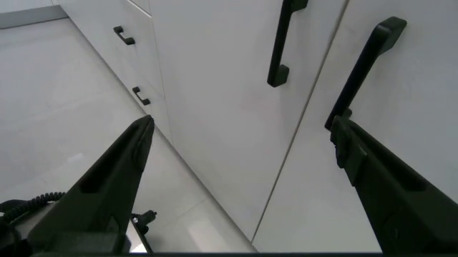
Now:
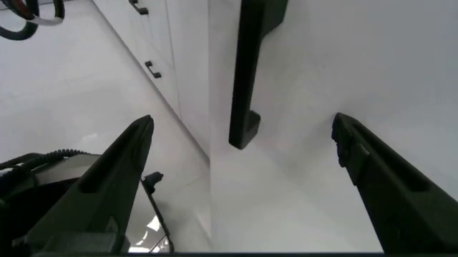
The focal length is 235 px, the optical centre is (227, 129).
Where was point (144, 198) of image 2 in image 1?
[141, 242]
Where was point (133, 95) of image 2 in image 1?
[121, 120]
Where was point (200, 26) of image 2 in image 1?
[192, 64]
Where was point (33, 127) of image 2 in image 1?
[14, 161]
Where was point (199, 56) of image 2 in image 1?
[192, 91]
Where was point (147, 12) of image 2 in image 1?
[133, 42]
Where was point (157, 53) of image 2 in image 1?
[144, 80]
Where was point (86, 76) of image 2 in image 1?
[70, 102]
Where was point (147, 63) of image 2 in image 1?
[134, 89]
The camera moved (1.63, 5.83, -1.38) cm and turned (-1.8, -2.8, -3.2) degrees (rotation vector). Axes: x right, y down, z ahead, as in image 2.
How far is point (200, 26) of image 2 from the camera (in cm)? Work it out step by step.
In image 1: (192, 64)
Lens distortion: small
With the camera's turn undone = (192, 64) rotated by (1.8, 2.8, 3.2) degrees = (207, 55)
Disparity in y = 55 - 26 = 29 px
Pixels from centre = 55 - 129 = -74 px
Depth = (focal length * move down - pixels from centre * move ahead) / disparity = (235 * 5.83 - (-74) * (-1.38)) / 29 = (1370.05 - 102.12) / 29 = 1267.93 / 29 = 43.7 cm
